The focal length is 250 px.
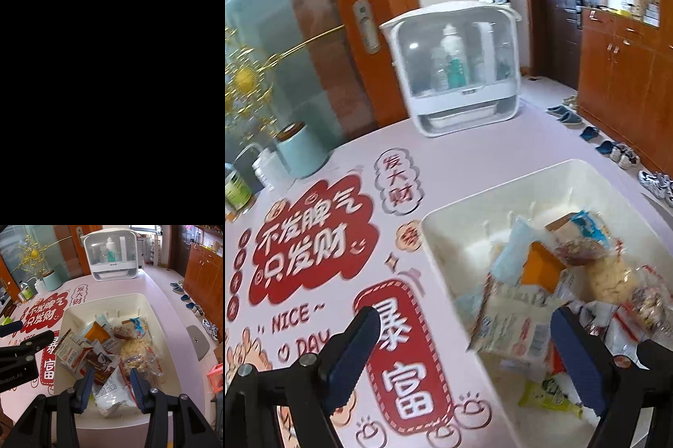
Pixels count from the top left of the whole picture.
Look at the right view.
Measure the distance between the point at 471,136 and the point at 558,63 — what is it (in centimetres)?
278.7

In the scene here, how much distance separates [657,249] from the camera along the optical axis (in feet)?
0.677

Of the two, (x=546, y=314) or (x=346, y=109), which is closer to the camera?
(x=546, y=314)

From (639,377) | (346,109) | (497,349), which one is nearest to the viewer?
(639,377)

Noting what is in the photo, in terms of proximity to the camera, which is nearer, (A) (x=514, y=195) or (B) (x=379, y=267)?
(A) (x=514, y=195)

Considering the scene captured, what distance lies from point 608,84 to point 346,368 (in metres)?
2.118

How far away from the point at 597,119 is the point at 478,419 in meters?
2.193

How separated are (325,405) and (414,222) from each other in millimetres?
345

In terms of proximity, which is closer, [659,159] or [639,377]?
[639,377]

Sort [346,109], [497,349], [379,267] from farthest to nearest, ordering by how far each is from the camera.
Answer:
1. [346,109]
2. [379,267]
3. [497,349]

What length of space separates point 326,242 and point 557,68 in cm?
314.6

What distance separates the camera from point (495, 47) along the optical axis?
40.2cm

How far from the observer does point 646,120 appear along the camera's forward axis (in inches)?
46.34

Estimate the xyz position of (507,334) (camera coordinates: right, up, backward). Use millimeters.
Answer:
(45, -85, -172)

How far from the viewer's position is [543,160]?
1.441ft

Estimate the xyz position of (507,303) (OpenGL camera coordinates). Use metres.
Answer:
(0.046, -0.063, -0.185)

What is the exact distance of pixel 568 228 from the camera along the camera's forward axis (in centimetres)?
32.0

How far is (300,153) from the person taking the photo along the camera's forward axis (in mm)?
512

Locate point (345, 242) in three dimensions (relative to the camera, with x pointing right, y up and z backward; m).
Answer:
(-0.177, -0.029, -0.394)

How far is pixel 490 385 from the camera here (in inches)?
6.28

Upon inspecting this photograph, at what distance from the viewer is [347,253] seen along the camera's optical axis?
37.8 centimetres

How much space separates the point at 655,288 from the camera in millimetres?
173

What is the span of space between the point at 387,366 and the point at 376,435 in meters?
0.095
